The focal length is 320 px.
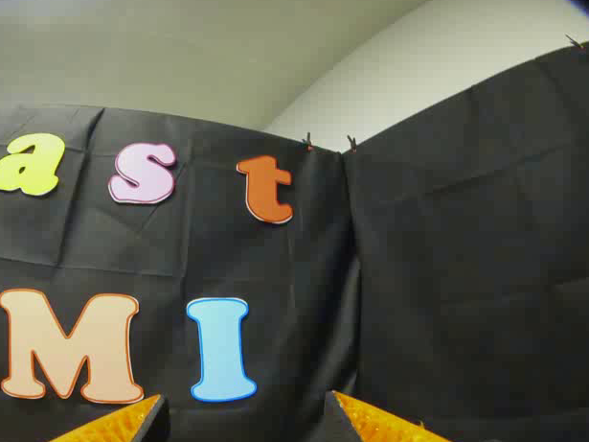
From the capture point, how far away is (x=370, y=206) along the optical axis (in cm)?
110.0

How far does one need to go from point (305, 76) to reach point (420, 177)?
1903 mm

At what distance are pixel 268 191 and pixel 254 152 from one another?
0.195 m

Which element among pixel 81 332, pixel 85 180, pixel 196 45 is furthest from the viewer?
pixel 196 45

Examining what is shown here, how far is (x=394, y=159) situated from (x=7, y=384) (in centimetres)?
143.4

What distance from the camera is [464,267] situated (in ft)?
2.370

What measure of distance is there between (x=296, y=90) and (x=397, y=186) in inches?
76.28

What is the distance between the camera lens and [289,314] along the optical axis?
0.826 m

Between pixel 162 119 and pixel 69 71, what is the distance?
1706 mm

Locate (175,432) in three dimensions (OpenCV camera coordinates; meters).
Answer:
(-0.262, 0.555, 0.508)

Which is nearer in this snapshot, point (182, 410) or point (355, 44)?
point (182, 410)

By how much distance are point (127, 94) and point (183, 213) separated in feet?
6.800

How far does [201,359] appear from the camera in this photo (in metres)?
0.640

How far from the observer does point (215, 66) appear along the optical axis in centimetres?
211.7

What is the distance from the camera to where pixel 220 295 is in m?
0.758

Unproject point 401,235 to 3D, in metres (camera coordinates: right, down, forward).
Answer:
(0.345, 0.043, 0.939)

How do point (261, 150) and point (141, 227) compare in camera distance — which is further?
point (261, 150)

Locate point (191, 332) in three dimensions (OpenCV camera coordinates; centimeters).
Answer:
(-25.0, 30.6, 66.8)

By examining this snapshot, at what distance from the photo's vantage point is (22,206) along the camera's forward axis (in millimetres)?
577

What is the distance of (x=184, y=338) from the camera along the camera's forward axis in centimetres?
65.0

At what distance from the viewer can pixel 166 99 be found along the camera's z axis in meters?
2.315

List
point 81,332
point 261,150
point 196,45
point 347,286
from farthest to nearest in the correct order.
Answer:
point 196,45, point 261,150, point 347,286, point 81,332

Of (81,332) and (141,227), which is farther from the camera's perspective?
(141,227)
